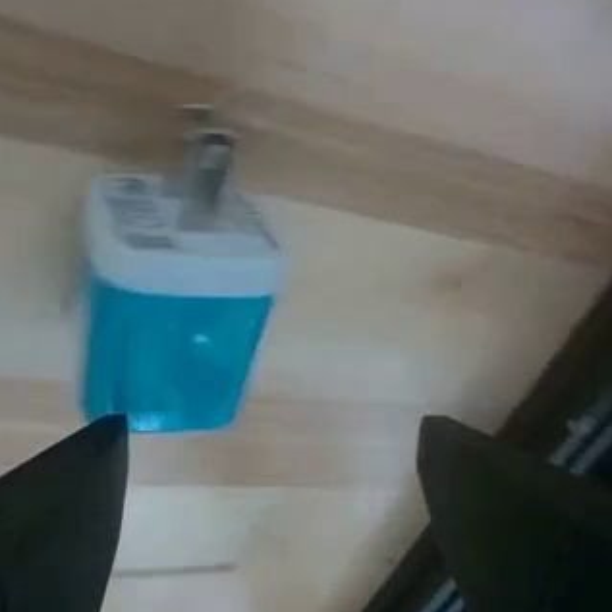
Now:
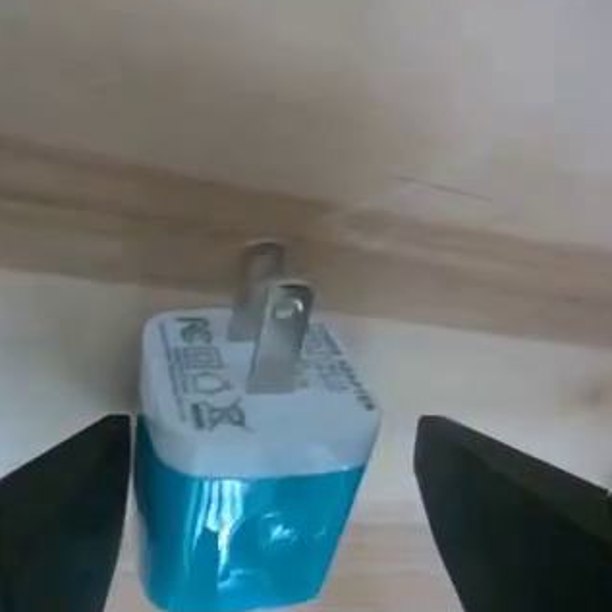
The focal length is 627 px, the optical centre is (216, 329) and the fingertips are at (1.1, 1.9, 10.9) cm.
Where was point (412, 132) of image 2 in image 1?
[299, 20]
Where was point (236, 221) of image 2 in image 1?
[159, 92]
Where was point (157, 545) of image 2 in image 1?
[92, 351]
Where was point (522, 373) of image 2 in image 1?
[391, 256]
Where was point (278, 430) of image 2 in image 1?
[202, 257]
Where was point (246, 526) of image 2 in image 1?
[171, 336]
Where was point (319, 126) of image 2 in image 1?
[223, 7]
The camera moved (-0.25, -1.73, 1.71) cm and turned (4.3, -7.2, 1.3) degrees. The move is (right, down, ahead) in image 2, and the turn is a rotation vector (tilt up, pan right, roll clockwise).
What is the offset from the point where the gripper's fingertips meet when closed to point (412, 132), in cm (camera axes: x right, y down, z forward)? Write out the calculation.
Same point in image 1: (299, 20)
Lens distortion: small
With the camera's turn undone = (299, 20) rotated by (-4.3, 7.2, -1.3) degrees = (370, 67)
Parallax in y = 67 − 132 = -65 px
Pixels from centre = 67 − 329 = -262 px
Depth = (focal length × move down − pixels from centre × move ahead) / parallax = (627 × (-1.73) − (-262) × 1.71) / (-65) = (-1084.71 − (-448.02)) / (-65) = -636.69 / (-65) = 9.8 cm
Right of the camera = (x − centre x) × depth / focal length = (412 − 216) × 9.8 / 627 = 3.1 cm
Down from the camera = (y − centre y) × depth / focal length = (132 − 329) × 9.8 / 627 = -3.1 cm
From the fingertips = (right, down, depth) − fingertips = (3.1, -3.1, 9.8) − (1.1, 1.9, 10.9) = (2.0, -5.0, -1.1) cm
Between the fingers? no
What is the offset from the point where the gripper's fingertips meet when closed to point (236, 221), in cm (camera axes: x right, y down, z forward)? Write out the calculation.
Same point in image 1: (159, 92)
Lens distortion: small
With the camera's turn undone = (159, 92) rotated by (-4.3, 7.2, -1.3) degrees = (234, 146)
Parallax in y = 146 − 221 = -75 px
Pixels from centre = 146 − 329 = -183 px
Depth = (focal length × move down − pixels from centre × move ahead) / parallax = (627 × (-1.73) − (-183) × 1.71) / (-75) = (-1084.71 − (-312.93)) / (-75) = -771.78 / (-75) = 10.3 cm
Right of the camera = (x − centre x) × depth / focal length = (236 − 216) × 10.3 / 627 = 0.3 cm
Down from the camera = (y − centre y) × depth / focal length = (221 − 329) × 10.3 / 627 = -1.8 cm
From the fingertips = (right, down, depth) − fingertips = (0.3, -1.8, 10.3) − (1.1, 1.9, 10.9) = (-0.8, -3.7, -0.6) cm
Between the fingers? no
